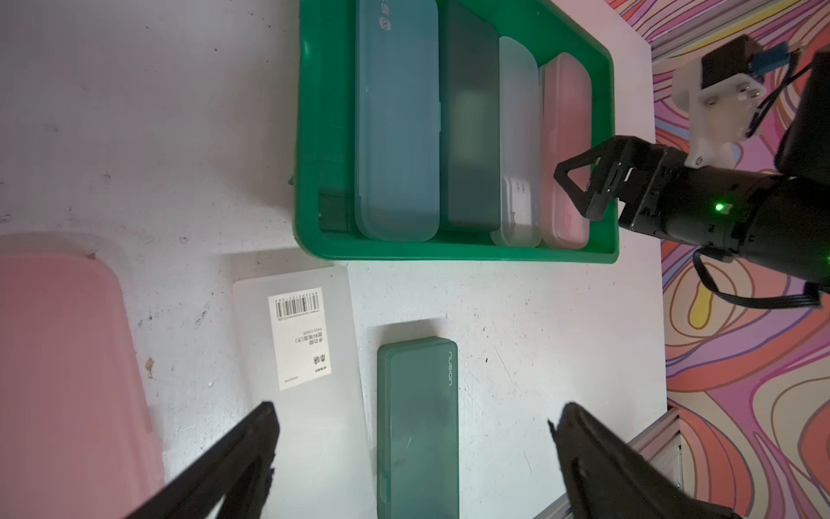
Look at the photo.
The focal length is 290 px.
For alignment with the pink plastic pencil case @ (566, 80), how should the TCP move across and up or down in its own frame?
Options: right by 175mm, then down by 106mm | right by 175mm, then up by 106mm | left by 175mm, then up by 106mm | left by 175mm, then down by 106mm
right by 175mm, then up by 106mm
The gripper needs to line up with the label @ (298, 312); what side-to-side move does that take?
Options: right by 75mm | left by 75mm
left by 75mm
What depth does the camera see the pink plastic pencil case @ (566, 80) at?
Options: 205mm | 124mm | 76mm | 336mm
336mm
200mm forward along the gripper axis — would that still leave it short of the label @ (298, 312)?
Options: Yes | No
No
